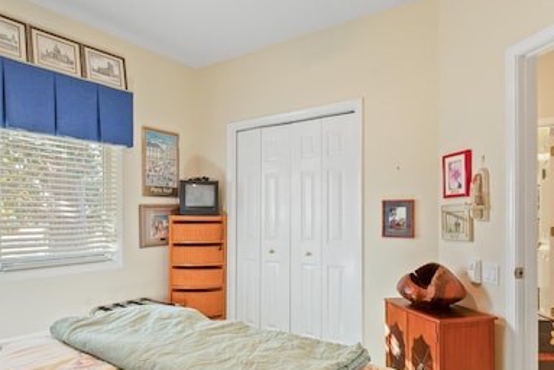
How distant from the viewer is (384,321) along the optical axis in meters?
2.71

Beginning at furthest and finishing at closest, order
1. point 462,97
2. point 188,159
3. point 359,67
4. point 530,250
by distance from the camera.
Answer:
point 188,159 → point 359,67 → point 462,97 → point 530,250

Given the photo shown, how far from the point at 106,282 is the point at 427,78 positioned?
2799 millimetres

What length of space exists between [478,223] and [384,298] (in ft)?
2.72

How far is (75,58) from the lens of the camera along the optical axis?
9.04 ft

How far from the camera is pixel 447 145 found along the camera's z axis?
2568mm

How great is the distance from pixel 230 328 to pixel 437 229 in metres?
1.71

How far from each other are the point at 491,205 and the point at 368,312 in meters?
1.14

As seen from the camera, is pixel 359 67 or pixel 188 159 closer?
pixel 359 67

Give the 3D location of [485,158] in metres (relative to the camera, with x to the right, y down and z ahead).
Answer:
(1.18, -0.14, 2.26)

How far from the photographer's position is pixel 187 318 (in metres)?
1.58

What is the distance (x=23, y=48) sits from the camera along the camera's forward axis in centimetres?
246

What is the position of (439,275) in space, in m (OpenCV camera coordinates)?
(0.91, 0.52, 2.19)

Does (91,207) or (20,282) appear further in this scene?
(91,207)

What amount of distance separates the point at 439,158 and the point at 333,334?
60.3 inches

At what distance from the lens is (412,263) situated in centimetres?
266

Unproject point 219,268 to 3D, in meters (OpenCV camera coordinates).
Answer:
(-0.55, 0.79, 3.47)

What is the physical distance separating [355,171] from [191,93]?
1.84m

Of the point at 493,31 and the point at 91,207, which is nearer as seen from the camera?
the point at 493,31

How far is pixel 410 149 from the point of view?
274cm

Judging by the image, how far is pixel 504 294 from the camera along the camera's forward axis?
2076 mm

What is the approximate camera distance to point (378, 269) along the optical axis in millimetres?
2777

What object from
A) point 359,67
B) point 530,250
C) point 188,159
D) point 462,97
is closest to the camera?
point 530,250
